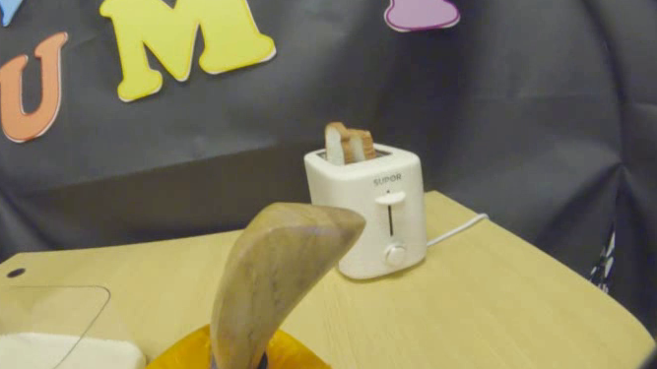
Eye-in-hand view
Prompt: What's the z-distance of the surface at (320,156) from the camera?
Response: 0.508 metres

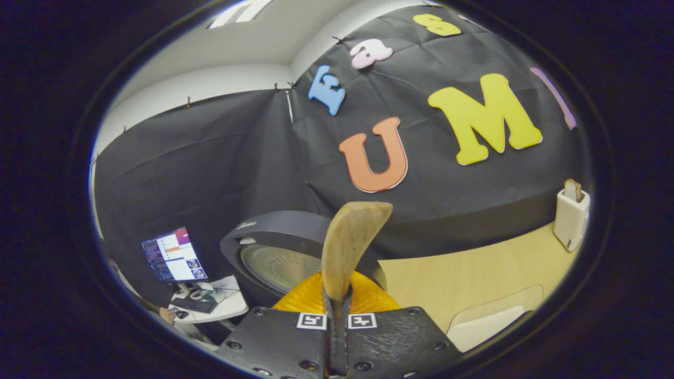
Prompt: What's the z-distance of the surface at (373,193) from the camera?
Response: 0.774 metres

